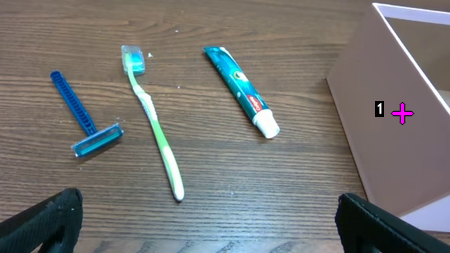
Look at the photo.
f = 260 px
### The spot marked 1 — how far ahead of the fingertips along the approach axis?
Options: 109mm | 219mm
109mm

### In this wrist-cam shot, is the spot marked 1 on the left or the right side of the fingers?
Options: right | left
right

